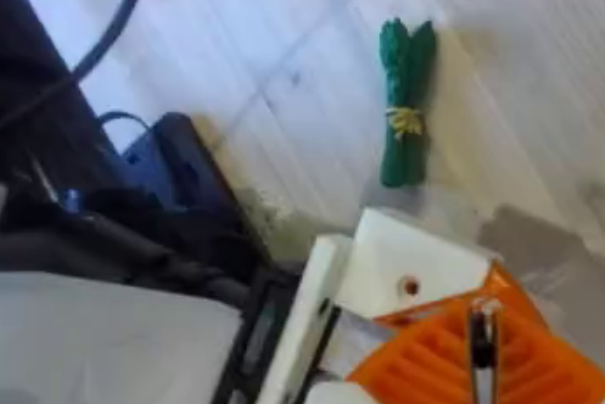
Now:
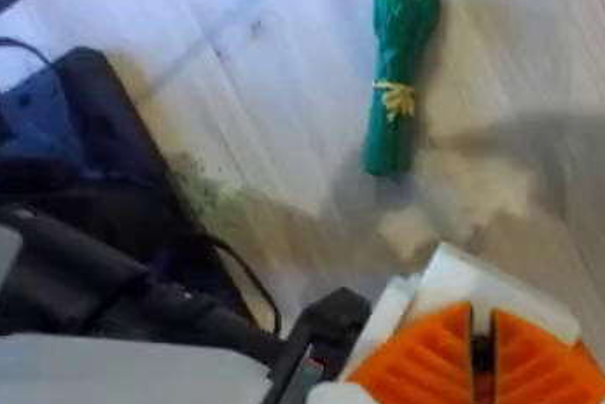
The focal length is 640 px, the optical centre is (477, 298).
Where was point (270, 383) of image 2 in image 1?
[242, 322]
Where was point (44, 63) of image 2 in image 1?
[146, 128]
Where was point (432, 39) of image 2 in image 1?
[433, 67]
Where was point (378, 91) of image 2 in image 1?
[388, 116]
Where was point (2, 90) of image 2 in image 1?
[119, 152]
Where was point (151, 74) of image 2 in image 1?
[221, 127]
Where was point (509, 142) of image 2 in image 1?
[505, 148]
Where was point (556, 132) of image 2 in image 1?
[546, 133]
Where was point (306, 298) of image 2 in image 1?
hidden
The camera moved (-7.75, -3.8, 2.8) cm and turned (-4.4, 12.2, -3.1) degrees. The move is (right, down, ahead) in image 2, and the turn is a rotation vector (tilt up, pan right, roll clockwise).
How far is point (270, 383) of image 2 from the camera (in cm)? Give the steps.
Match in image 1: (242, 322)
Lens distortion: small
Corrected for the turn = (242, 322) rotated by (4.4, -12.2, 3.1) degrees = (71, 254)
Shift in x = 71 - 270 = -199 px
Pixels from centre = 71 - 477 = -406 px
Depth = (focal length · move right - pixels from centre · move ahead) / shift = (640 · (-7.75) - (-406) · 2.8) / (-199) = (-4960 - (-1136.8)) / (-199) = -3823.2 / (-199) = 19.2 cm
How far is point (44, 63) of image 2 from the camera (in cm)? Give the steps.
Match in image 1: (146, 128)
Lens distortion: small
Corrected for the turn = (146, 128) rotated by (4.4, -12.2, 3.1) degrees = (-51, 18)
Shift in x = -51 - 44 = -95 px
Pixels from centre = -51 - 477 = -528 px
Depth = (focal length · move right - pixels from centre · move ahead) / shift = (640 · (-7.75) - (-528) · 2.8) / (-95) = (-4960 - (-1478.4)) / (-95) = -3481.6 / (-95) = 36.6 cm
